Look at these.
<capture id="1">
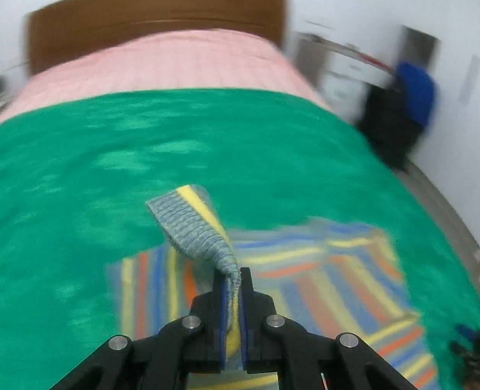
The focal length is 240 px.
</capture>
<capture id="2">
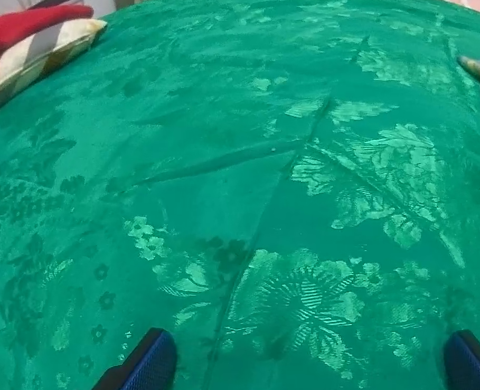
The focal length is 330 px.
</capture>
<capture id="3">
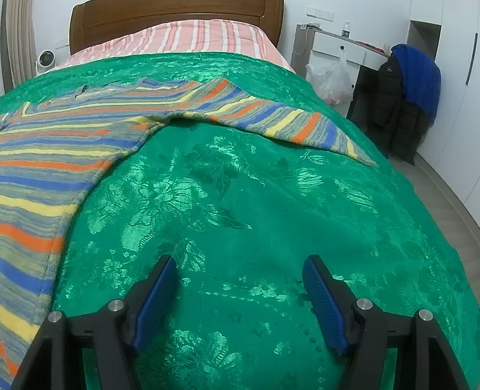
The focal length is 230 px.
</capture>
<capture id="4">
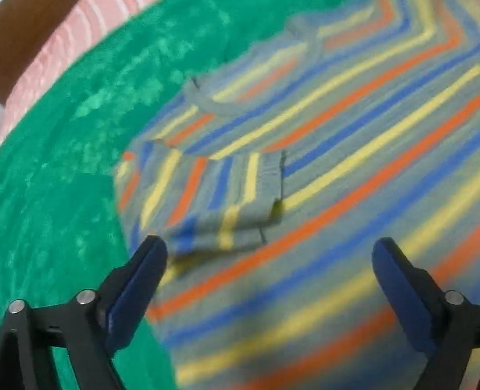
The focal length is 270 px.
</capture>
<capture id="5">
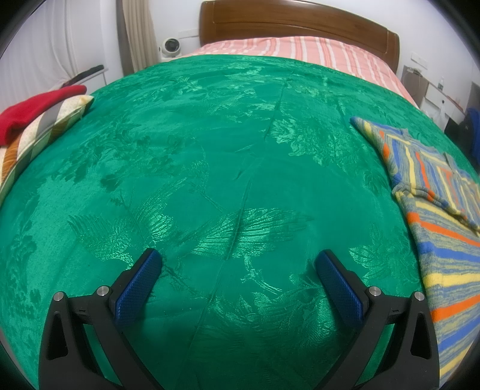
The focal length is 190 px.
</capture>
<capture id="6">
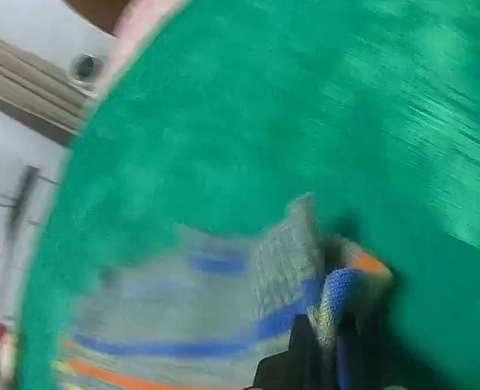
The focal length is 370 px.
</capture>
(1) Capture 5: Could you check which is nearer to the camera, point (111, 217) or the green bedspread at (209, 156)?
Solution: Point (111, 217)
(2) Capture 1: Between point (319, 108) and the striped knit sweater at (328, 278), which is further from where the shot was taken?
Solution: Point (319, 108)
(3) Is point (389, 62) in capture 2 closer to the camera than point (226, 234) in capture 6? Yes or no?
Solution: No
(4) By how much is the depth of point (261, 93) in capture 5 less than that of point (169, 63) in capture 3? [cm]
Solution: 35.4 centimetres
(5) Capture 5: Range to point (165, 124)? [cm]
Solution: 20.4 centimetres
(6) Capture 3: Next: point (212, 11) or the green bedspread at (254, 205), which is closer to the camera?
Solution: The green bedspread at (254, 205)
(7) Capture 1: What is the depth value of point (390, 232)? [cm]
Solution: 40.7 centimetres
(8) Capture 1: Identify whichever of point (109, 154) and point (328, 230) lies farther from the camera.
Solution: Point (109, 154)
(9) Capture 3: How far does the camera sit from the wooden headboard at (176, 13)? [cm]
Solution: 128.9 centimetres
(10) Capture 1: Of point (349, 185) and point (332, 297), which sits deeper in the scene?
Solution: Point (349, 185)
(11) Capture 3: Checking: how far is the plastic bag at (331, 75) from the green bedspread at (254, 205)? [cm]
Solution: 160.3 centimetres
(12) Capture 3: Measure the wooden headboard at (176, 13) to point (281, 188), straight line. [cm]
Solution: 186.4 centimetres
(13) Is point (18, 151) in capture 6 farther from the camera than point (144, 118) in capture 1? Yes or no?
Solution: Yes
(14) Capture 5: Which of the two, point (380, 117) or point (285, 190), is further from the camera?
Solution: Point (380, 117)
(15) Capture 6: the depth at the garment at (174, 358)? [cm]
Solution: 20.1 centimetres
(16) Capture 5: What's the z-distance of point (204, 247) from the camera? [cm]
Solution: 10.8 centimetres
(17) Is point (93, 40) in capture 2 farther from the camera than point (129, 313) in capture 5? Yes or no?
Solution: Yes
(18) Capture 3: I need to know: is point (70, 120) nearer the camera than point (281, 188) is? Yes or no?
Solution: No
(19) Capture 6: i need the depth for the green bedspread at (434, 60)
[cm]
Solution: 13.4 centimetres
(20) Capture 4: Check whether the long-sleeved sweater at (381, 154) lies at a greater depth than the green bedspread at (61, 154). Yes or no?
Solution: No
